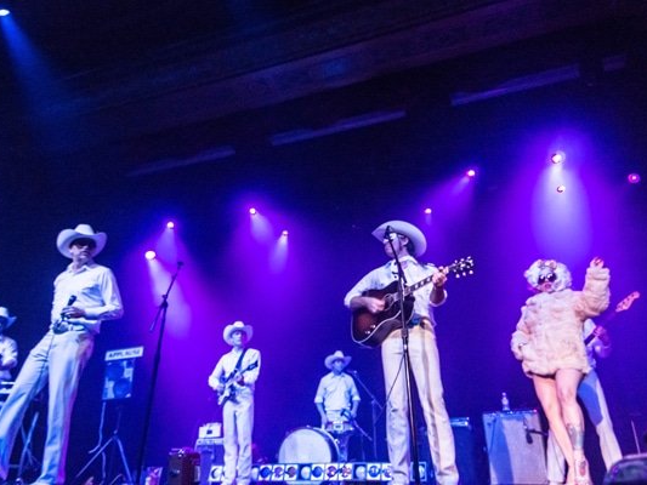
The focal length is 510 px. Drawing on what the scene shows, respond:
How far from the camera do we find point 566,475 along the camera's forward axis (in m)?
5.71

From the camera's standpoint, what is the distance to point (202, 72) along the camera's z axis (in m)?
7.91

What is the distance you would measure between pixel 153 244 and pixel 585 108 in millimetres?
8531

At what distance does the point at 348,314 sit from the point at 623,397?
4767mm

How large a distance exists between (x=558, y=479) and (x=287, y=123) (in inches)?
248

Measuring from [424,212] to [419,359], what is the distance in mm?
5391

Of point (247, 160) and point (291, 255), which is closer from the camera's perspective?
point (247, 160)

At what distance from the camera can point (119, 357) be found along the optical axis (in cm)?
880

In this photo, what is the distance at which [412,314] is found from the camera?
472 cm

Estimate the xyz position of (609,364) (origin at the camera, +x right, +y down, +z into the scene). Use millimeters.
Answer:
(4336, 1846, 7749)

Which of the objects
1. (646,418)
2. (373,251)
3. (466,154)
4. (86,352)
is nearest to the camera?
(86,352)

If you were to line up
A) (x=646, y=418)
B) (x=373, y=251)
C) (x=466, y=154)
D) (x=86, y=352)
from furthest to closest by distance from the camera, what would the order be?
1. (x=373, y=251)
2. (x=466, y=154)
3. (x=646, y=418)
4. (x=86, y=352)

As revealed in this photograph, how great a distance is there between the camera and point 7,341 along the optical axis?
775 centimetres

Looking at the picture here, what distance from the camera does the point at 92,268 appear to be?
5709 mm

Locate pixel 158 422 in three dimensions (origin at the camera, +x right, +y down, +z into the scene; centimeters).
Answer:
(-333, 364, 1042)

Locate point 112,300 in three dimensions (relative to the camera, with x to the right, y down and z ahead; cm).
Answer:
(-224, 61, 548)

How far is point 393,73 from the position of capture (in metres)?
7.86

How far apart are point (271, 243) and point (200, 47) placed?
14.4ft

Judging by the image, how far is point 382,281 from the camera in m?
5.44

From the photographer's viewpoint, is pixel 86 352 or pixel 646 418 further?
pixel 646 418

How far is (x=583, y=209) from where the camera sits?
8869 millimetres

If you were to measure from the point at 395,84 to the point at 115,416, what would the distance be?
784cm

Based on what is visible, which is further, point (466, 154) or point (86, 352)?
point (466, 154)
